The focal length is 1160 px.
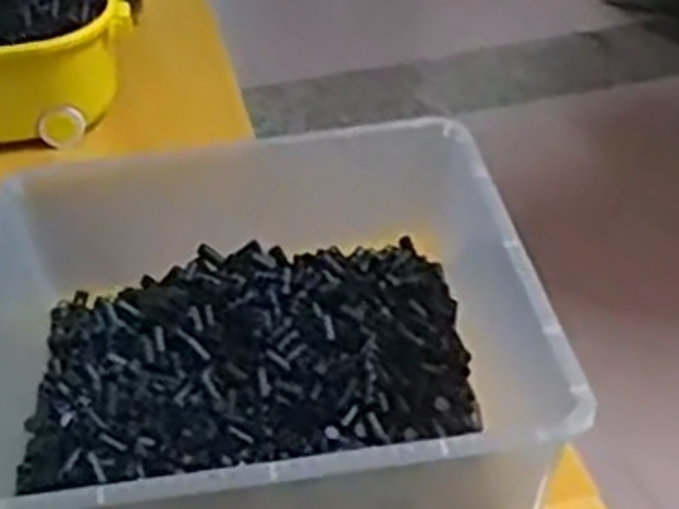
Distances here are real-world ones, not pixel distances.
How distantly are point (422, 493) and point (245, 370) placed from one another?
143 mm

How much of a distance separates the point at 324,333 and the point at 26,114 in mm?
443

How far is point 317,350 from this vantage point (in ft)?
2.34

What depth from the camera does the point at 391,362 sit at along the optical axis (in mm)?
709

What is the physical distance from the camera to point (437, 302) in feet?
2.43

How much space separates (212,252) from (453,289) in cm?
15.9

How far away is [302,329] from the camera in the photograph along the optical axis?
71.9 centimetres

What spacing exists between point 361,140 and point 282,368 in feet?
0.57

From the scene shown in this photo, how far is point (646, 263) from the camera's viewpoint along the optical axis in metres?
1.69

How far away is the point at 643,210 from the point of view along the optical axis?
176.4cm

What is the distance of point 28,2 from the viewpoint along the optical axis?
104.6 centimetres

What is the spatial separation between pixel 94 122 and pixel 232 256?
1.155 feet

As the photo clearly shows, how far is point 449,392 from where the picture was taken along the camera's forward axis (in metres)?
0.70

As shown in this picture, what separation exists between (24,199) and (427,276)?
0.851 ft

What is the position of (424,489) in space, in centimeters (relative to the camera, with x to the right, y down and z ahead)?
(4.5, 12.4, 60.9)

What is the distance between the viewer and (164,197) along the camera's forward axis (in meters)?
0.77

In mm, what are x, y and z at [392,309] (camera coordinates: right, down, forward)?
(34, 35, 734)

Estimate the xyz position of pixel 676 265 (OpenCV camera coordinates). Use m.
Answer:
(0.484, 0.017, 1.695)
